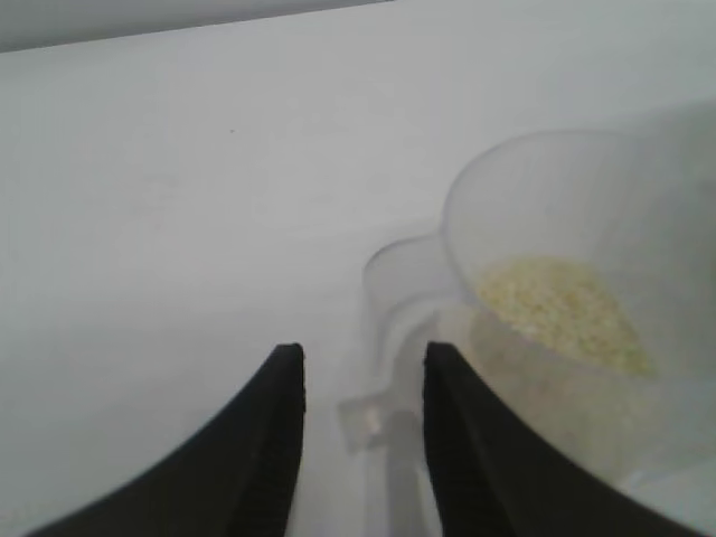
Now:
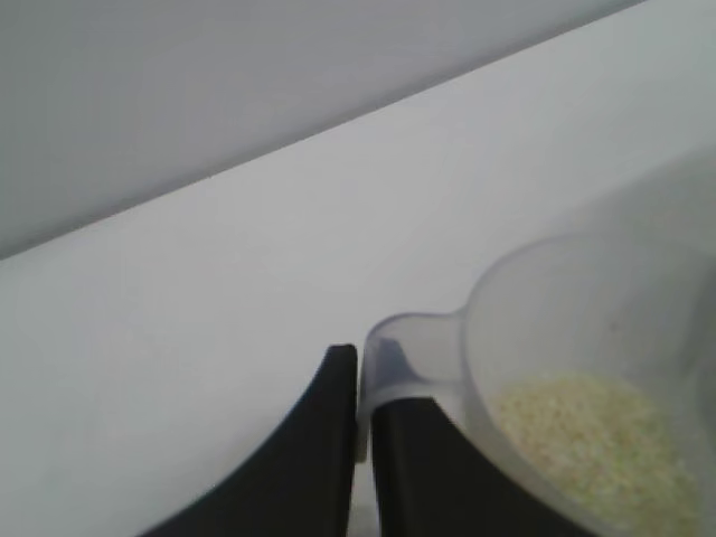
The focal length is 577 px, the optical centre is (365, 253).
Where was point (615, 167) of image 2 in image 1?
[697, 89]
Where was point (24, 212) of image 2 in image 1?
[131, 0]
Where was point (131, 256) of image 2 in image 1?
[226, 64]
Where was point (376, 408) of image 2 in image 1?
on the gripper
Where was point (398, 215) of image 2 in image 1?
[481, 85]
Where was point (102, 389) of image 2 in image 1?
[192, 162]
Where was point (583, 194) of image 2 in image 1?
[660, 105]
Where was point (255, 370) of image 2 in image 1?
[330, 178]
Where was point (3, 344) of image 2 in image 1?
[105, 108]
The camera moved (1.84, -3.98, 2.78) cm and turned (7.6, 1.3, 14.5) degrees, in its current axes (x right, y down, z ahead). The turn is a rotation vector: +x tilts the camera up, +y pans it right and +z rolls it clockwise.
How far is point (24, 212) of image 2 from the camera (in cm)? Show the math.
Match in image 1: (131, 0)
Lens distortion: small
Without the rotation = (131, 0) rotated by (-7.6, -1.3, -14.5) degrees = (81, 149)
Disparity in y = 149 - 212 = -63 px
Pixels from centre = 149 - 253 = -104 px
Depth = (focal length * move down - pixels from centre * move ahead) / disparity = (577 * (-3.98) - (-104) * 2.78) / (-63) = (-2296.46 - (-289.12)) / (-63) = -2007.34 / (-63) = 31.9 cm
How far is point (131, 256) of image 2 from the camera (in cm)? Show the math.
Match in image 1: (226, 64)
Lens distortion: small
Without the rotation = (226, 64) rotated by (-7.6, -1.3, -14.5) degrees = (184, 185)
Disparity in y = 185 - 256 = -71 px
Pixels from centre = 185 - 253 = -68 px
Depth = (focal length * move down - pixels from centre * move ahead) / disparity = (577 * (-3.98) - (-68) * 2.78) / (-71) = (-2296.46 - (-189.04)) / (-71) = -2107.42 / (-71) = 29.7 cm
